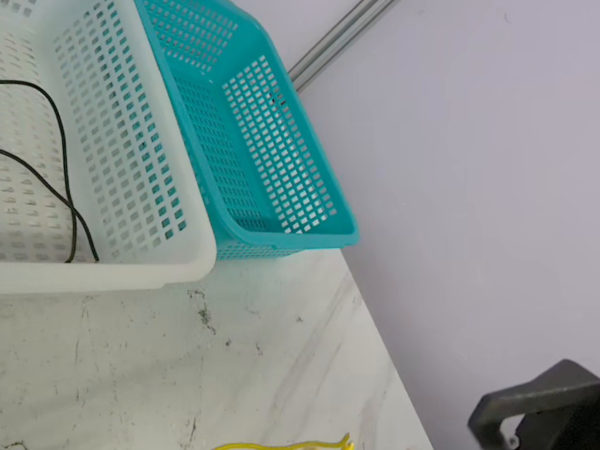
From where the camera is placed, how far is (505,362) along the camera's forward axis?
72.3 cm

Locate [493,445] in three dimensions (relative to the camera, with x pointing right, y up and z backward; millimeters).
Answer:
(80, -85, -193)

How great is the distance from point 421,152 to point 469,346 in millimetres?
304

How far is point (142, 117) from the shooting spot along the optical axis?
0.440 metres

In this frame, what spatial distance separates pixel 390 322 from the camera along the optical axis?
2.719 ft

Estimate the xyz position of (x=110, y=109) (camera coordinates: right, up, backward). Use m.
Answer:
(-0.173, 0.098, -0.457)

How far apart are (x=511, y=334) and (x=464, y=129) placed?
307mm

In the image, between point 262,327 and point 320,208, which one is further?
point 320,208

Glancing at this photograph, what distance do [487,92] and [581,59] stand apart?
0.431 ft

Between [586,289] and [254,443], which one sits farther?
[586,289]

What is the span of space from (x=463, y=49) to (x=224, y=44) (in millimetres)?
374

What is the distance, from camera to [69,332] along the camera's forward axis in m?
0.381

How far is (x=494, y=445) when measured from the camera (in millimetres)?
193

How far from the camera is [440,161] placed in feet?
2.584

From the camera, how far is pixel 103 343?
398 mm

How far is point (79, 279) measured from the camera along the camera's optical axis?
287mm

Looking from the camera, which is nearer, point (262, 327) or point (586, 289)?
point (262, 327)

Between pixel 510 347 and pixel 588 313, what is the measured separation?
0.118m

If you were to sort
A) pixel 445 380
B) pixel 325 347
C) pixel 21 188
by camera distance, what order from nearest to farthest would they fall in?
pixel 21 188 < pixel 325 347 < pixel 445 380

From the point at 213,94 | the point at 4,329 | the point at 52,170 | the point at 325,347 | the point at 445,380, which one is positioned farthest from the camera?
the point at 445,380

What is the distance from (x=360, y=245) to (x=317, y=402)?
1.166 ft

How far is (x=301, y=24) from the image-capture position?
0.825 meters

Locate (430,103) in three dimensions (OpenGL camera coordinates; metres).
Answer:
(0.216, 0.185, -0.799)
